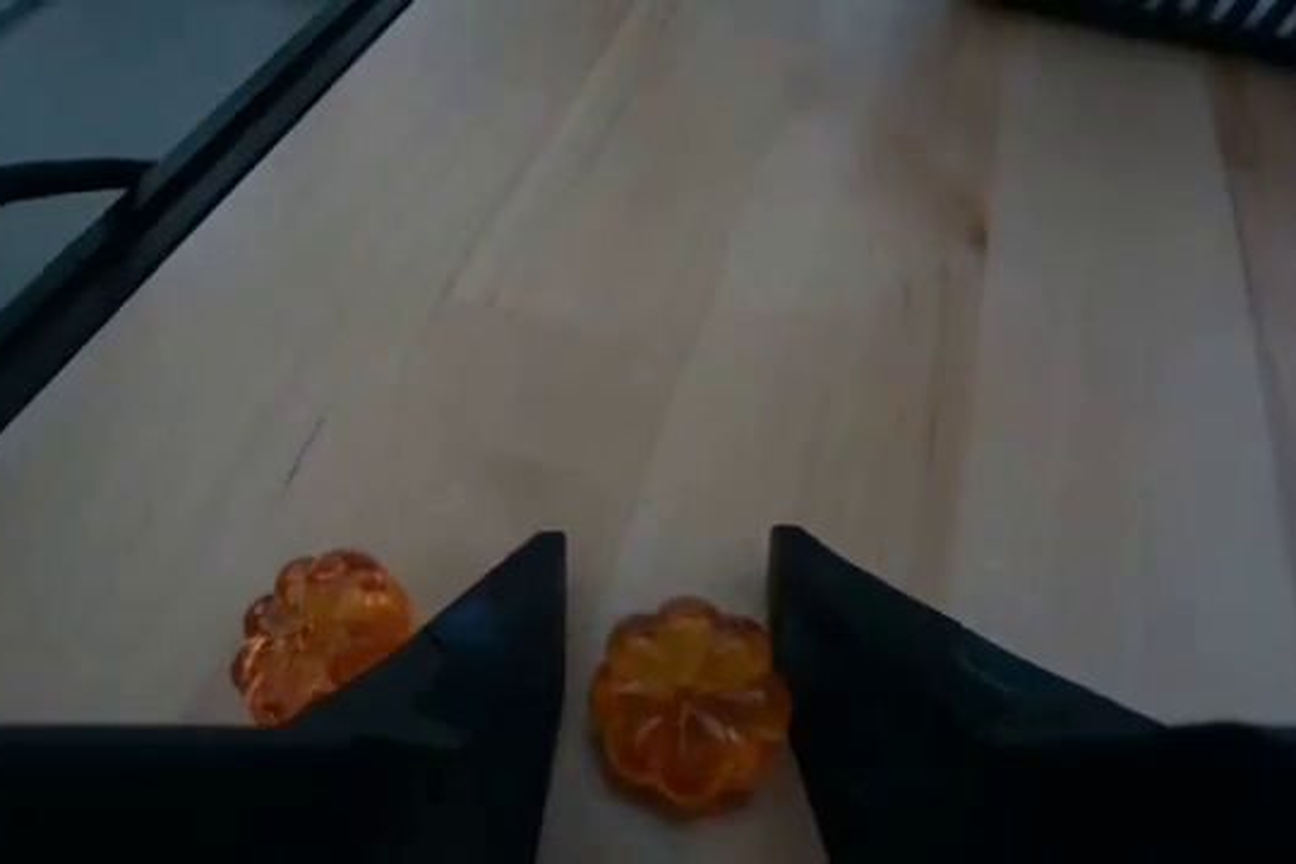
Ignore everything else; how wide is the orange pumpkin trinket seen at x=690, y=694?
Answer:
About 2.3 cm.
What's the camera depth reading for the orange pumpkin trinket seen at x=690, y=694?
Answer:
About 9.2 cm.
